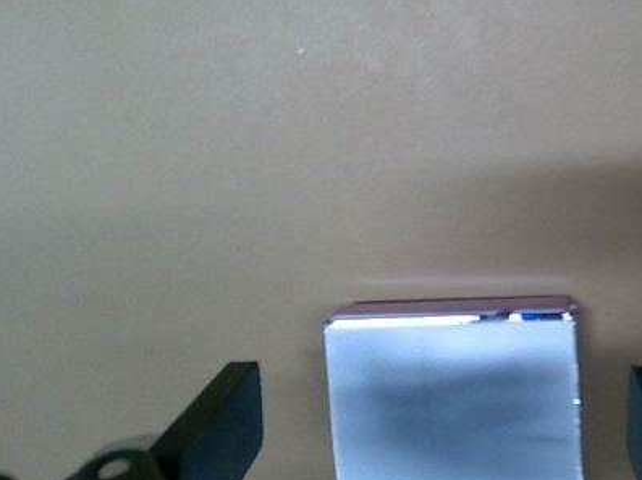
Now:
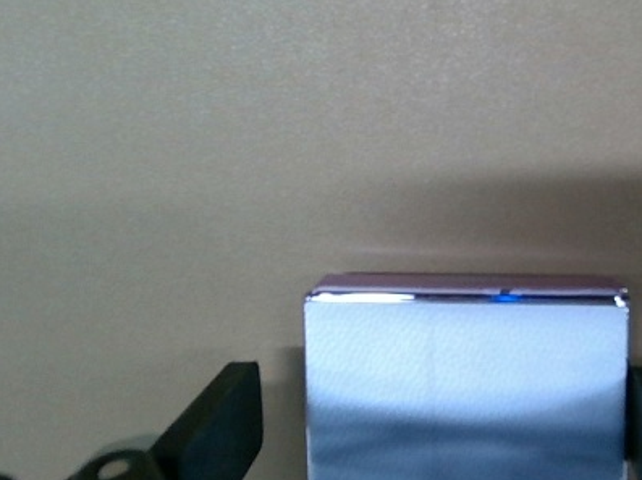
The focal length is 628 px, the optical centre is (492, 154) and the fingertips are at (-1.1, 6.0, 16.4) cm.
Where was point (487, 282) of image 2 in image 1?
[470, 305]
